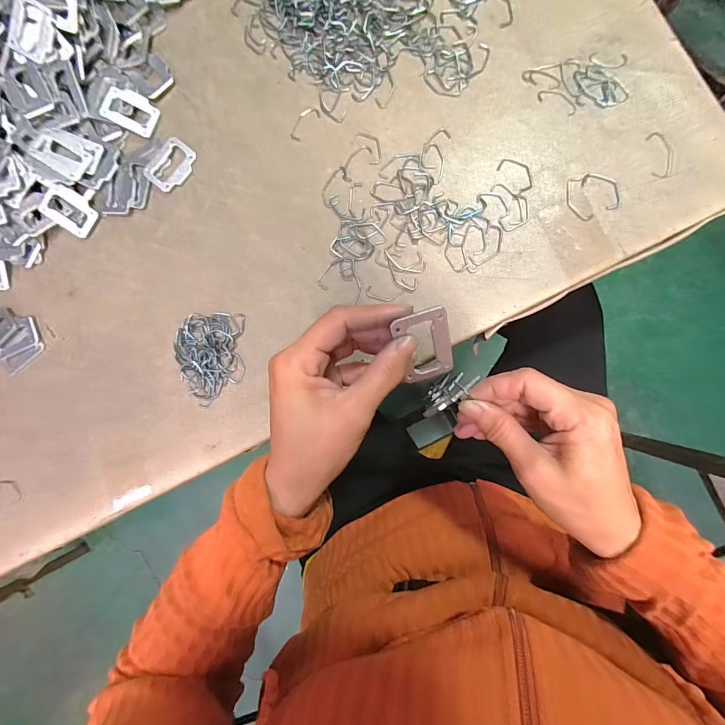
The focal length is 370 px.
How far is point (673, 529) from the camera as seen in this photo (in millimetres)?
203

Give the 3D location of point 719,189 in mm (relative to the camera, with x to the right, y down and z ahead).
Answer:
(318, -154, 326)

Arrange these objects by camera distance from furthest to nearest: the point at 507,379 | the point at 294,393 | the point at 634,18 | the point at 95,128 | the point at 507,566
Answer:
1. the point at 95,128
2. the point at 634,18
3. the point at 507,566
4. the point at 507,379
5. the point at 294,393

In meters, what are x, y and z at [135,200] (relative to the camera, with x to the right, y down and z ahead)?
(-0.241, -0.172, 0.388)

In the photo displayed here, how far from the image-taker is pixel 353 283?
35.9 cm

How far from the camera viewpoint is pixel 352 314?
0.20 meters

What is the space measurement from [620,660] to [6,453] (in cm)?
59.2

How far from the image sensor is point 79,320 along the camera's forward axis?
0.39 meters

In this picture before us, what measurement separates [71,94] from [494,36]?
437 millimetres

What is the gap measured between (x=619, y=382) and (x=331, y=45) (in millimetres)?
1202

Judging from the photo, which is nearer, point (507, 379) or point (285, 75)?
point (507, 379)

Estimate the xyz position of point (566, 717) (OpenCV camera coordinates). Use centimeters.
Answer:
(8.3, 14.5, 14.9)

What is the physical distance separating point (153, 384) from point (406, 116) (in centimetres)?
37.2

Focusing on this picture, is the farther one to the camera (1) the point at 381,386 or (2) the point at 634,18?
(2) the point at 634,18

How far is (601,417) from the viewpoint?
19.2cm

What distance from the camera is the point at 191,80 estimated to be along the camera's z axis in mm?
390

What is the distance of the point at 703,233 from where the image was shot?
107.3 centimetres

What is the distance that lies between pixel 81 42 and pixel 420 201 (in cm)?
39.4

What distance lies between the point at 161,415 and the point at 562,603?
37.9 cm

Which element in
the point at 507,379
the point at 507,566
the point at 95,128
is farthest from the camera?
the point at 95,128

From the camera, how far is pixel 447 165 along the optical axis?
0.35 m

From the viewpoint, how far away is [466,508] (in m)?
0.32

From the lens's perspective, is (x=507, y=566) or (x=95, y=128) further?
(x=95, y=128)
